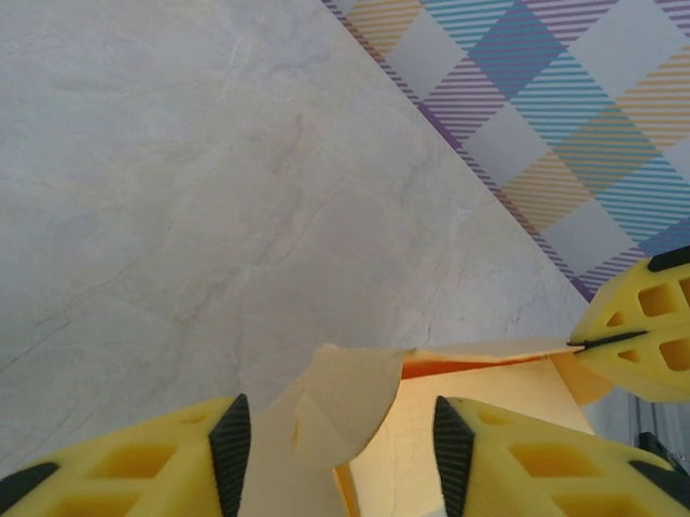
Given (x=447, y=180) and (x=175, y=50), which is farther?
(x=447, y=180)

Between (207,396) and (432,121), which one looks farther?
(432,121)

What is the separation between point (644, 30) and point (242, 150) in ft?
1.605

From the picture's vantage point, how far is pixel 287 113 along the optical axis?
1.242 feet

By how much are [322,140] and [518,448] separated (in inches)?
13.91

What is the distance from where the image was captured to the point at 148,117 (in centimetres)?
27.8

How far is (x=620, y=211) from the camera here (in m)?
0.568

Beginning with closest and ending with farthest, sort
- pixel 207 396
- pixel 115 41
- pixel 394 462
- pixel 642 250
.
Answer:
1. pixel 394 462
2. pixel 207 396
3. pixel 115 41
4. pixel 642 250

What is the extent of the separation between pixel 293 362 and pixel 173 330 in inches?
2.75

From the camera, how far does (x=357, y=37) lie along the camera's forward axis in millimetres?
647

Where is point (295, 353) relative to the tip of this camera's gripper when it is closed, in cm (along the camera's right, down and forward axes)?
(-2.6, 2.0, 15.5)

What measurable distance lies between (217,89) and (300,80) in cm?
11.5

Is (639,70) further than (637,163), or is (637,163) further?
(637,163)

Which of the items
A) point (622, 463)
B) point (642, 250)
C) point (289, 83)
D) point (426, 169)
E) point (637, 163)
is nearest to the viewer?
point (622, 463)

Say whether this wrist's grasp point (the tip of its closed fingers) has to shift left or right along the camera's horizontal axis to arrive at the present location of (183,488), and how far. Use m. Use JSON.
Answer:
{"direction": "left", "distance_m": 0.022}

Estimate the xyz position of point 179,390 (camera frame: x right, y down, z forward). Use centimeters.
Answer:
(-7.5, 6.2, 19.9)

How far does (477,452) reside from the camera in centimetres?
6.8

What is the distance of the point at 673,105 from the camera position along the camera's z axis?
0.496m

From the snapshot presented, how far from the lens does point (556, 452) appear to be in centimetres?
6.9

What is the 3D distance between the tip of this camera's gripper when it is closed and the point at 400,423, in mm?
62

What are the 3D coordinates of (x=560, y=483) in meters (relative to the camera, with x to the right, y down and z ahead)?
(0.030, 0.030, 0.057)

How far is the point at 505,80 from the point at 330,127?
12.15 inches

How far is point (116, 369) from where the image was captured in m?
0.188

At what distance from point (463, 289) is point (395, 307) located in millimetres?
103

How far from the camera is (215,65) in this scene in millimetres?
353

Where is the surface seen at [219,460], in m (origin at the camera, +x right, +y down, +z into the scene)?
(-0.020, 0.034, 0.071)

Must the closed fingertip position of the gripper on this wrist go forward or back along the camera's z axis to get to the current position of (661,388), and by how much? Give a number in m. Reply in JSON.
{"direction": "forward", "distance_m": 0.052}
